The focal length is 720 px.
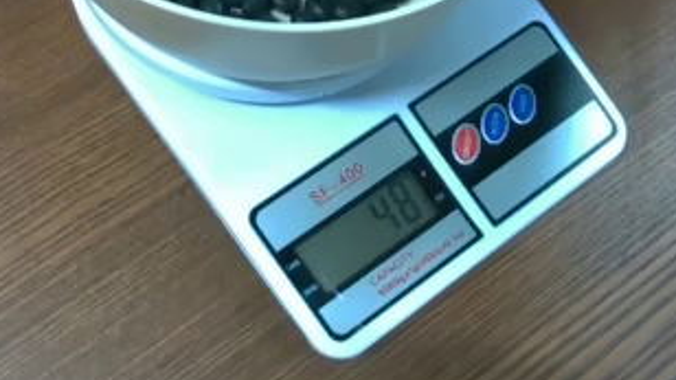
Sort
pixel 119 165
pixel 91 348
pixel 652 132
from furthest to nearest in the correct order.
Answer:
pixel 652 132 → pixel 119 165 → pixel 91 348

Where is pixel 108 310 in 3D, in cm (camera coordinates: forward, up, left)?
(25.5, -4.4, 8.3)

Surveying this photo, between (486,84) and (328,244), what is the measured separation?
0.088m

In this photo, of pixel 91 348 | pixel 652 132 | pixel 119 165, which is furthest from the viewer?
pixel 652 132

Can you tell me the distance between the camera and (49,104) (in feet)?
0.909

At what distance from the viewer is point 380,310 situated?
248mm

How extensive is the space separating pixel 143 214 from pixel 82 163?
0.031 m

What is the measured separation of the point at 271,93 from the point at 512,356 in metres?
0.132

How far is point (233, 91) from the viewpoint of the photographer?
0.250 meters

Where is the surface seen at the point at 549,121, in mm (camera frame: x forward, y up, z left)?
(276, 26, -81)

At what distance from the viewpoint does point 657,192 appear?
293 millimetres

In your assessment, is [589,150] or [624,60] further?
[624,60]

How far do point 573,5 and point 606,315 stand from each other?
0.446ft

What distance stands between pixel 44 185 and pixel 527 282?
0.187 m

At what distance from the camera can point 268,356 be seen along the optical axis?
255 millimetres

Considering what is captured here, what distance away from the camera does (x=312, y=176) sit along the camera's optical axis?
25.5 cm

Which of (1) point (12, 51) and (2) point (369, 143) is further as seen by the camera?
(1) point (12, 51)

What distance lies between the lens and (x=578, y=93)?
28.1 centimetres

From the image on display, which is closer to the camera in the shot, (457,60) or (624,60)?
(457,60)

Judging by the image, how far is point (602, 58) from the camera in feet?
1.018

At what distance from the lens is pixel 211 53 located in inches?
7.90

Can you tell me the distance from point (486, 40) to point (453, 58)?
0.016 metres

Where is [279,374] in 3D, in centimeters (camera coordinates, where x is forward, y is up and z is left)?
(25.4, -6.7, 2.1)
